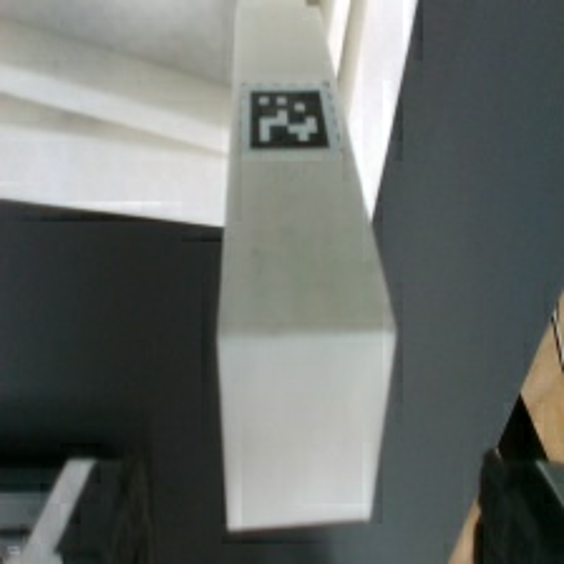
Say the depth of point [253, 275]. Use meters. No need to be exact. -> It's about 0.08 m away.
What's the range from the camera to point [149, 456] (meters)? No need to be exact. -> About 0.27 m from the camera.
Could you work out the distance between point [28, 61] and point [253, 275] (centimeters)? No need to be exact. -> I'd say 13 cm.
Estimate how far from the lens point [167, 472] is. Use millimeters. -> I'd estimate 283 mm.
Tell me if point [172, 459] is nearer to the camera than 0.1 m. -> No
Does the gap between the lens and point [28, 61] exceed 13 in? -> No
